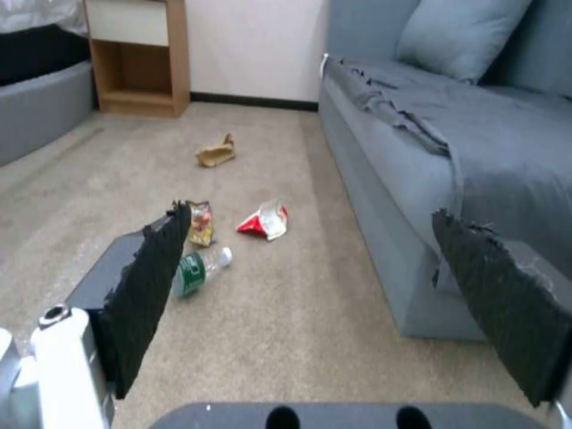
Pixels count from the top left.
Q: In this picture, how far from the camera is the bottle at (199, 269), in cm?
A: Roughly 63.4 centimeters
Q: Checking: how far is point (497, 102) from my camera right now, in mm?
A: Roughly 831 millimeters
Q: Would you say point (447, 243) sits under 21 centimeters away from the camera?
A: Yes
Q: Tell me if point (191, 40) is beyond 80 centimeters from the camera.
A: Yes
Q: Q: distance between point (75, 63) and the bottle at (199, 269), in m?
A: Roughly 1.268 meters
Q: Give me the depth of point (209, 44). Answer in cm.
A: Roughly 174.3 centimeters
